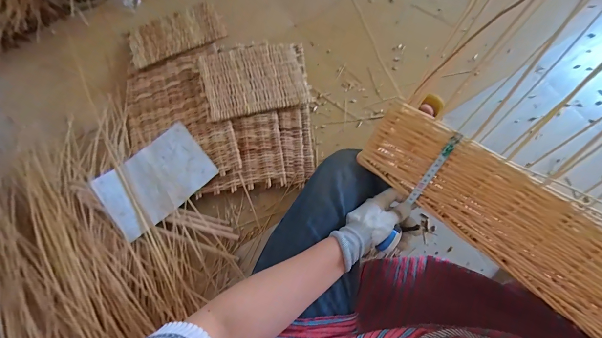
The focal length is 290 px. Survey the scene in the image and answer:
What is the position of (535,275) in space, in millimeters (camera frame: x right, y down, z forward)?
(359, 163, 437)

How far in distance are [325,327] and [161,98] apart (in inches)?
33.56

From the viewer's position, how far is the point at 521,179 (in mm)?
420

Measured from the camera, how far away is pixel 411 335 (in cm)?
44.5

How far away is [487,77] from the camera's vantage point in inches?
37.88

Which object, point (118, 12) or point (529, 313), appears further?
point (118, 12)

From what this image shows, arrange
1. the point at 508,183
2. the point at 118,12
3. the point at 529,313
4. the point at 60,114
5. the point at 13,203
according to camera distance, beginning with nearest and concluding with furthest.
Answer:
the point at 508,183 → the point at 529,313 → the point at 13,203 → the point at 60,114 → the point at 118,12

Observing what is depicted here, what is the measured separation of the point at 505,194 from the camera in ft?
1.424

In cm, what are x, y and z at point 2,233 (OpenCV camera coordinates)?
(-83.5, 18.0, 79.7)

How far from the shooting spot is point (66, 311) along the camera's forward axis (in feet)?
2.304

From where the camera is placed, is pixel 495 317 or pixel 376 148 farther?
pixel 495 317

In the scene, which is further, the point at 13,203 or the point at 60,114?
the point at 60,114

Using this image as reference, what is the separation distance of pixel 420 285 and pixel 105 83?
1212 mm

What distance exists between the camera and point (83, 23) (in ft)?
3.402

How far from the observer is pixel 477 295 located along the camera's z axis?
0.654 metres

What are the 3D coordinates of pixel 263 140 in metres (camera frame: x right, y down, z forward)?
(-0.115, -0.088, 0.874)

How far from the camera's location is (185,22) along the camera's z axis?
40.14 inches

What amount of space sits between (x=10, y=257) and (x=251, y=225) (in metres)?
0.637

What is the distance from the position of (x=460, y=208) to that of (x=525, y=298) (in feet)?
1.025

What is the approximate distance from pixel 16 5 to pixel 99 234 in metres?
0.834

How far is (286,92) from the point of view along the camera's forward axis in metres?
0.916

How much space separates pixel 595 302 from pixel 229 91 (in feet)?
3.003

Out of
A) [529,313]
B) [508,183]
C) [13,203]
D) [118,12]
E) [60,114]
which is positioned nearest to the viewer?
[508,183]
